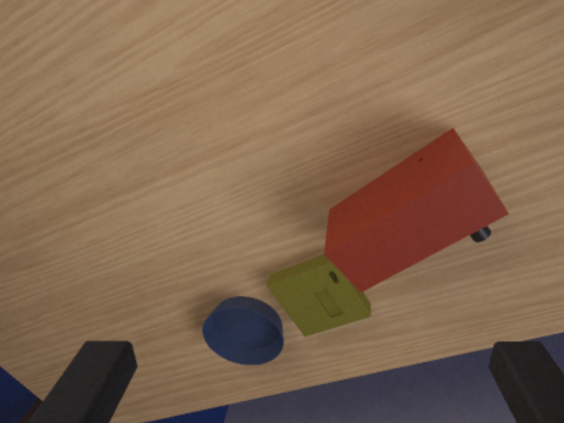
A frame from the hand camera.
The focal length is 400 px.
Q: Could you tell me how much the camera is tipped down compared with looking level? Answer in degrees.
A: 57
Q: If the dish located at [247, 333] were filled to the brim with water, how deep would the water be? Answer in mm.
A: 21
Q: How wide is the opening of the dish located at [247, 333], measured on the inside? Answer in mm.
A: 98
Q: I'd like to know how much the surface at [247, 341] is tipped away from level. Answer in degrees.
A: 2
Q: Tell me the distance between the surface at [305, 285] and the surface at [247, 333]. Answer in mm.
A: 130
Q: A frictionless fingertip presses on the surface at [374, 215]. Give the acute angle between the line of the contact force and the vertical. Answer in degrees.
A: 89
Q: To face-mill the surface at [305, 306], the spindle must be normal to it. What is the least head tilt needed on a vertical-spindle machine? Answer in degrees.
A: 0
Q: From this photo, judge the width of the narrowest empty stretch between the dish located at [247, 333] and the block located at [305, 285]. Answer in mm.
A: 19
